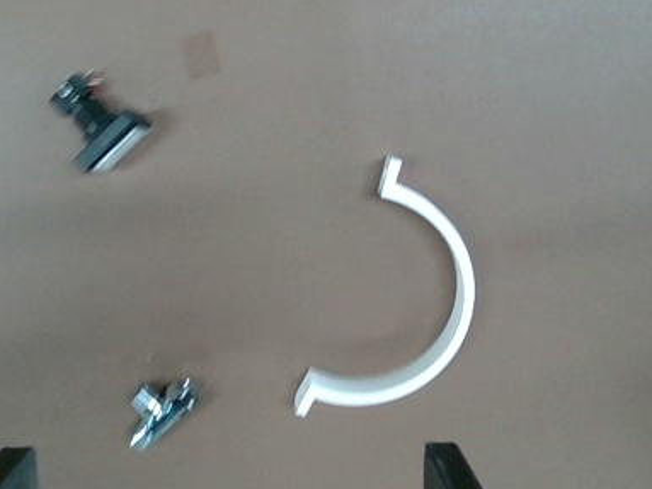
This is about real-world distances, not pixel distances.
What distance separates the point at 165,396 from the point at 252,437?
7.4 cm

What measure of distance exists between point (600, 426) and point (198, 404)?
0.303 metres

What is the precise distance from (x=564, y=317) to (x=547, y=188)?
97 mm

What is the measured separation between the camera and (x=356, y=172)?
46.7cm

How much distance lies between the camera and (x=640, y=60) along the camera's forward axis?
1.500 ft

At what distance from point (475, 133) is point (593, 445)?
0.835ft

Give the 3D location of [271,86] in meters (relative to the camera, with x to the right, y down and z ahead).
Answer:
(-0.038, -0.110, 0.451)

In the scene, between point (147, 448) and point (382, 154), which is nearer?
point (382, 154)

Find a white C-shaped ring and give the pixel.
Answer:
(465,288)

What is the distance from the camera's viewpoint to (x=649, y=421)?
20.38 inches

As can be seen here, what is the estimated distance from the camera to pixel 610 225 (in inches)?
18.97

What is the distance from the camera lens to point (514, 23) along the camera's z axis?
0.449 m

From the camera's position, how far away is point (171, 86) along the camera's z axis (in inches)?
17.65

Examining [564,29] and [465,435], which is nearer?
[564,29]

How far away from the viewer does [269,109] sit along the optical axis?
45.5cm

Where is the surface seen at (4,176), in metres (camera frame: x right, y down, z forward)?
(-0.232, -0.049, 0.457)

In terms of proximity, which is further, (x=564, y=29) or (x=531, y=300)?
(x=531, y=300)

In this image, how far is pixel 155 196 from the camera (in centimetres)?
46.5
